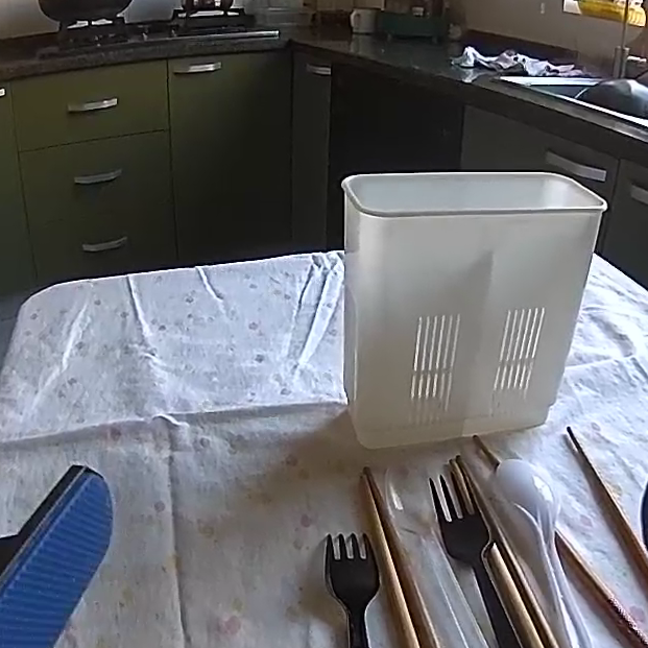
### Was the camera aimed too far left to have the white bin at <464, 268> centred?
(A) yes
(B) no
(A)

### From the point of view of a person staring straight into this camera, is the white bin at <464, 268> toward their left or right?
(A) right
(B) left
(B)

